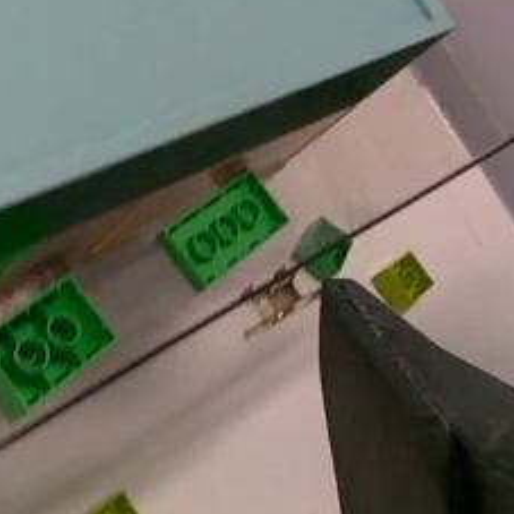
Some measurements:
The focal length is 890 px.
An arrow drawn on the photo from the green brick seen at (225, 232) to the small dark green lego seen at (53, 336) points which way horizontally, right or left?
Answer:
left
Which sideways nudge to the small dark green lego seen at (53, 336) is the risky one with the green brick seen at (225, 232) nearby, right or left from the camera's view?
Answer:
right
